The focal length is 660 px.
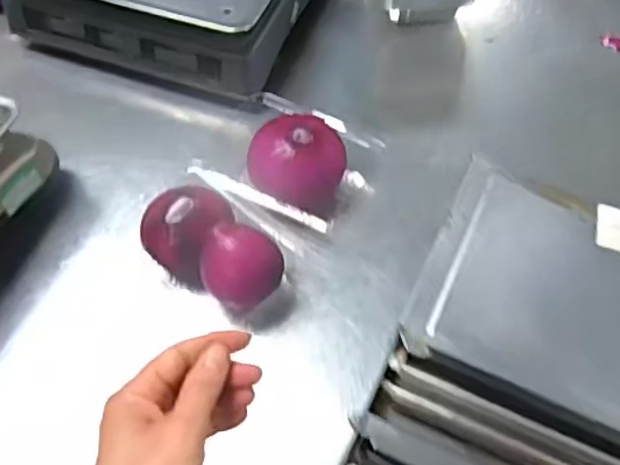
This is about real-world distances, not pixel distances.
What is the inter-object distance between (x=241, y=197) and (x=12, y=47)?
1.434ft

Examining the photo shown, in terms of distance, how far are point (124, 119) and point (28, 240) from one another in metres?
0.17

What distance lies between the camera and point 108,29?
0.77 meters

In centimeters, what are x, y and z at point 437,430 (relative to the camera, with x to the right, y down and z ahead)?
(8.5, 12.9, 44.0)

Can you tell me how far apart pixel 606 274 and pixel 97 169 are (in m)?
0.54

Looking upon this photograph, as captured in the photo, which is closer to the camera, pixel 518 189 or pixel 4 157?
pixel 518 189

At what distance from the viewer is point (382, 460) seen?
0.43 metres

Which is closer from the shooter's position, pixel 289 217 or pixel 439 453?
pixel 439 453

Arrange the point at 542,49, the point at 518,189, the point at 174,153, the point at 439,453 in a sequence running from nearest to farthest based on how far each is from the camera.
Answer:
the point at 439,453 → the point at 518,189 → the point at 174,153 → the point at 542,49

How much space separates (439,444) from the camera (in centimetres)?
43.6

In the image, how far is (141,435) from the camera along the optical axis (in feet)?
1.19

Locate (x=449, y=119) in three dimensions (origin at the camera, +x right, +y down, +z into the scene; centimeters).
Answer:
(17.1, -13.9, 78.2)

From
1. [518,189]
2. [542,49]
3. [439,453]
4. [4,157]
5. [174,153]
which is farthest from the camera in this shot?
[542,49]

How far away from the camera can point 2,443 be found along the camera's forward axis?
668 millimetres

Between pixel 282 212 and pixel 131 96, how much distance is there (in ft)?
0.85

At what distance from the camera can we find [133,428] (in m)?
0.37

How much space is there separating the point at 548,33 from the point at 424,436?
63.6 centimetres

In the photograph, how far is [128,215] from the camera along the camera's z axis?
2.261 feet

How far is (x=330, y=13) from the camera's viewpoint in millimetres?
935

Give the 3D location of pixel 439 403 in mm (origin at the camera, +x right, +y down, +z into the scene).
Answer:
(88, 113, 445)

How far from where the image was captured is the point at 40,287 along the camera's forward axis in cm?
69.0

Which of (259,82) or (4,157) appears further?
(259,82)

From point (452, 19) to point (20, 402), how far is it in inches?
26.65
